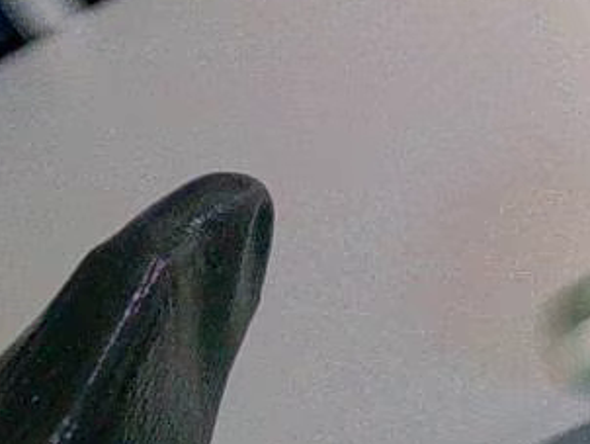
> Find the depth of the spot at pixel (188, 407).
About 8.1 centimetres
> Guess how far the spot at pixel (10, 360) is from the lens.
About 6.9 centimetres
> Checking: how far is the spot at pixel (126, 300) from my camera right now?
About 7.3 centimetres
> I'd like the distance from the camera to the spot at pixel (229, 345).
About 9.5 centimetres
